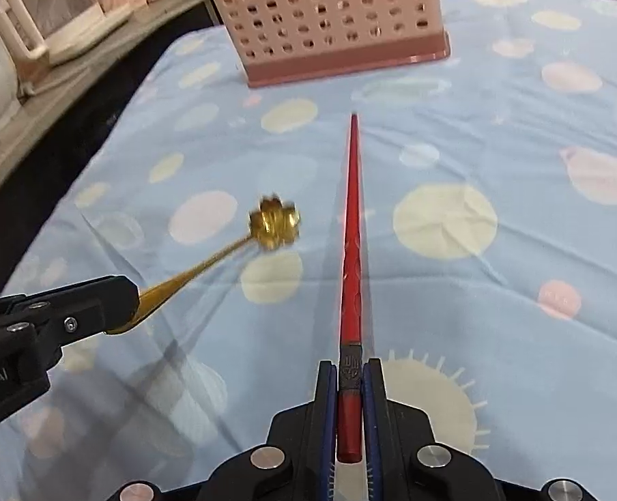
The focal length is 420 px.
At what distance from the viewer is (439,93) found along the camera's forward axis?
10.74 inches

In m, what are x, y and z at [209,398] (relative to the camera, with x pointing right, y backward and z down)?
(-0.046, -0.181, 0.067)

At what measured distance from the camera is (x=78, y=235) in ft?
1.022

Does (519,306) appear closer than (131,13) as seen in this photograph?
Yes

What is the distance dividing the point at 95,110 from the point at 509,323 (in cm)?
72.1

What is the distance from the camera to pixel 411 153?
241 millimetres

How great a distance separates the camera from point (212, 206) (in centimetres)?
27.0

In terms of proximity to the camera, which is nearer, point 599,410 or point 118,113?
point 599,410

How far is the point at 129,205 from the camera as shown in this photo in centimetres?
30.9

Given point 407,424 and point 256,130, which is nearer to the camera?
point 407,424

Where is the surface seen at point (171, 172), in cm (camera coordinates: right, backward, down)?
(-10.8, -31.8, -6.2)

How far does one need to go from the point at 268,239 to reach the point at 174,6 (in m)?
0.519

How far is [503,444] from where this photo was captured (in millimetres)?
129

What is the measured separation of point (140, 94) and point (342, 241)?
405 mm

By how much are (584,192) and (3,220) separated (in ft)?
2.669

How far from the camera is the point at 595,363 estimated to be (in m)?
0.133

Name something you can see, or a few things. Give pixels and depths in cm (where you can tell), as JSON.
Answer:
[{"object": "desk", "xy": [588, 289], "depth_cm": 15.2}, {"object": "red chopstick", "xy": [351, 248]}]

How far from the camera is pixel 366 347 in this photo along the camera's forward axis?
17.3cm
